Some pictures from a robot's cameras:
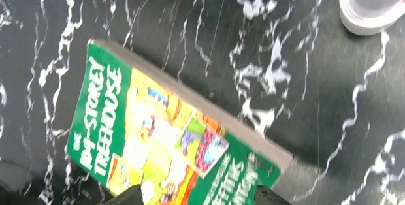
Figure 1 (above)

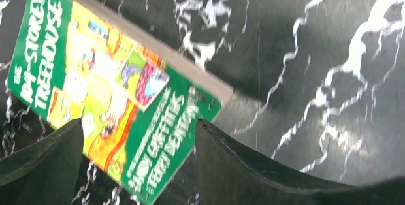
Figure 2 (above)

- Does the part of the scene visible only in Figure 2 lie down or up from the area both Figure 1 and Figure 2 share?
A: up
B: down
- B
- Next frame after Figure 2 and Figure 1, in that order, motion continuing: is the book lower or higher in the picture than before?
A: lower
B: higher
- A
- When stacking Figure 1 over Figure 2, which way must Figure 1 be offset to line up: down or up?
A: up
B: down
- A
